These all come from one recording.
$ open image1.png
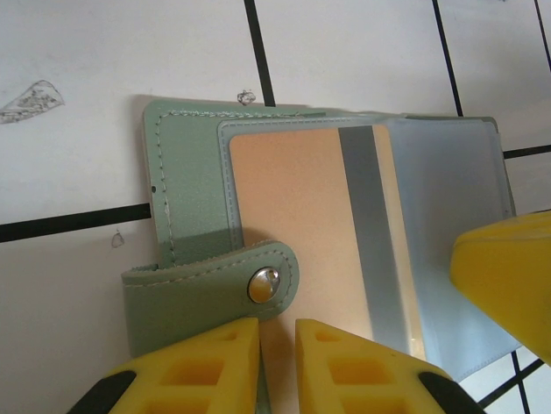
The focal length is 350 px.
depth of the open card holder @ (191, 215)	0.090 m
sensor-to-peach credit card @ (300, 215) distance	0.104 m
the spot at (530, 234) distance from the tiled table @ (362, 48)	0.088 m
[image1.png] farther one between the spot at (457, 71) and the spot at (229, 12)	The spot at (457, 71)
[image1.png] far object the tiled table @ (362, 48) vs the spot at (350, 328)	The tiled table @ (362, 48)
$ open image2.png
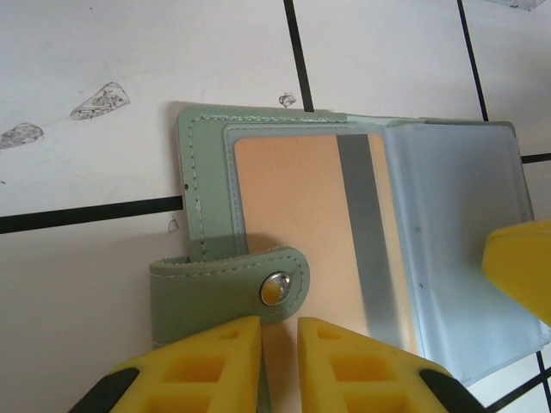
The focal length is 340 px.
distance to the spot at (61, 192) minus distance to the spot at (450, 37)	-0.075 m
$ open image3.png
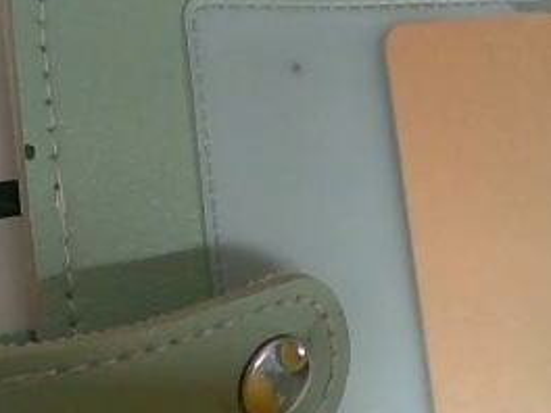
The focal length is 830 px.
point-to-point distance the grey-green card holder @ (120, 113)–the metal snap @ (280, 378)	0.034 m
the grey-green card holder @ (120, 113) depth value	0.091 m
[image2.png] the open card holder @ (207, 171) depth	0.094 m
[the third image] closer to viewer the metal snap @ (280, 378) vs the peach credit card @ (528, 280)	The metal snap
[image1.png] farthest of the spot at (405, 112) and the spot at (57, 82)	The spot at (405, 112)
